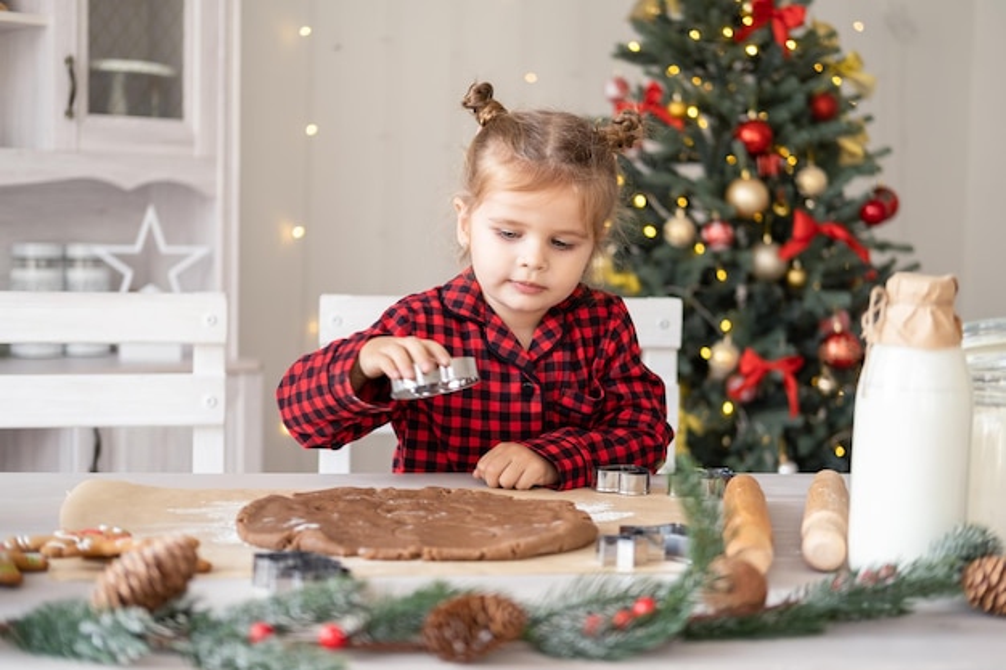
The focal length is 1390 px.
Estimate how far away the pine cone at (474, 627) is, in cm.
70.3
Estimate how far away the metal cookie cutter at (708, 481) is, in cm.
116.6
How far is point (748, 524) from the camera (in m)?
0.96
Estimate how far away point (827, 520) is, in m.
0.96
